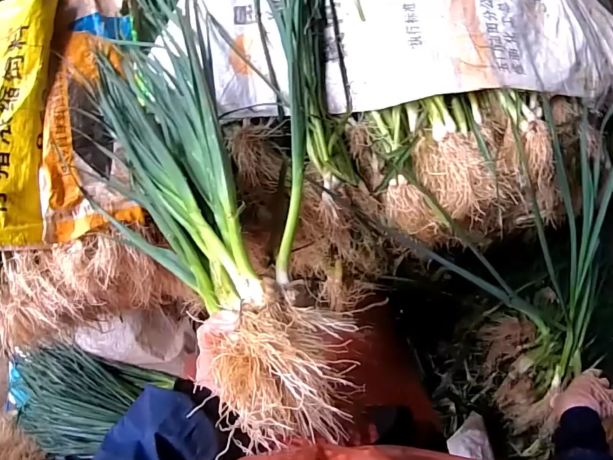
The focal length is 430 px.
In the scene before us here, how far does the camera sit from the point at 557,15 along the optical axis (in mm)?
533

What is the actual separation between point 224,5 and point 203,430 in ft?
1.954

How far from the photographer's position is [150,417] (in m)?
0.342

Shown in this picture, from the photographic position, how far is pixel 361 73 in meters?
0.561

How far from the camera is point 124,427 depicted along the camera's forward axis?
1.167ft

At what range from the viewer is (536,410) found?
1.885ft

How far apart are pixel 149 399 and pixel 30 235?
1.504ft

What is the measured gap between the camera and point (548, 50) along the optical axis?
52.6cm

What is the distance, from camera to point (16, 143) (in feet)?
2.000

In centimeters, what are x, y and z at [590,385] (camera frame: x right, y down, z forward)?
(37.3, 22.9, 46.5)

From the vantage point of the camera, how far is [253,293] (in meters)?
0.384

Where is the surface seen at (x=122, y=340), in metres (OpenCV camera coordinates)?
(-0.528, 0.328, 1.130)

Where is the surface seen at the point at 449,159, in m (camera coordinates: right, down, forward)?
(0.180, -0.087, 0.520)

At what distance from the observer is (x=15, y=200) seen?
0.620 m
